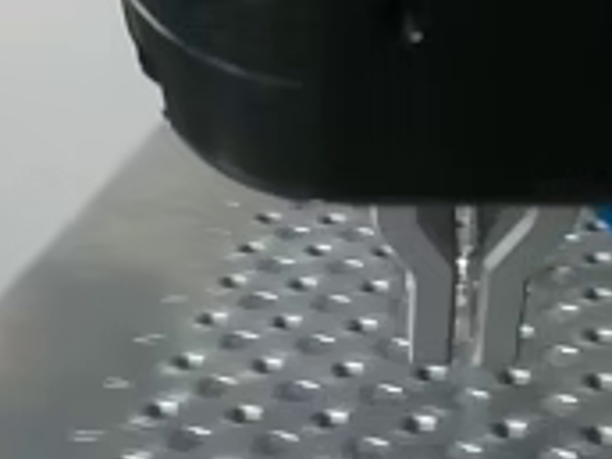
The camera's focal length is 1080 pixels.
* **the spot at [539, 318] camera range:** 27 cm
* **camera range to the spot at [378, 364]:** 26 cm
* **est. distance the spot at [318, 268] to the spot at [268, 435]:** 8 cm
* **the spot at [69, 357] → the spot at [539, 318] length:** 12 cm
* **est. distance the spot at [147, 332] to the spot at [386, 250]:** 7 cm
